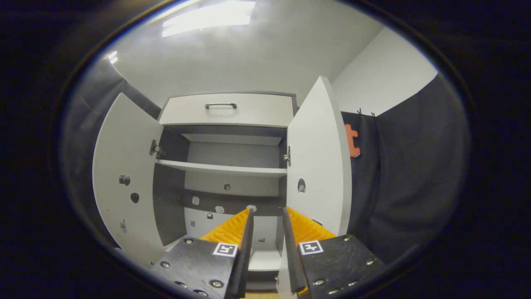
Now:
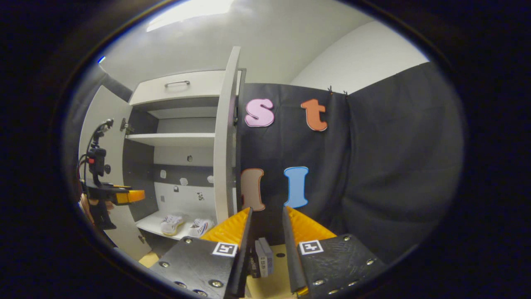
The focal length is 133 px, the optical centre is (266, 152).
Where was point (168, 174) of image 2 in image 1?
[202, 201]
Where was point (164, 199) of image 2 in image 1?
[194, 224]
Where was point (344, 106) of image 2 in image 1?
[374, 129]
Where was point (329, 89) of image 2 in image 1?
[359, 111]
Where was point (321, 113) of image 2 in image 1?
[354, 138]
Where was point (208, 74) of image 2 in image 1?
[255, 99]
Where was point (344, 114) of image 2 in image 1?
[373, 138]
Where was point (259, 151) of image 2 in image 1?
hidden
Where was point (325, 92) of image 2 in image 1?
[356, 115]
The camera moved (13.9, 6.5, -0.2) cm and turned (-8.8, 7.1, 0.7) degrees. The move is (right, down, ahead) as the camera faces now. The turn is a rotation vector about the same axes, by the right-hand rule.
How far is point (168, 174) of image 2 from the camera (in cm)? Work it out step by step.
Match in image 1: (202, 201)
Lens distortion: too large to triangulate
Estimated depth ≈ 59.3 cm
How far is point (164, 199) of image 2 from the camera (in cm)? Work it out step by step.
Match in image 1: (194, 224)
Lens distortion: too large to triangulate
Estimated depth ≈ 56.0 cm
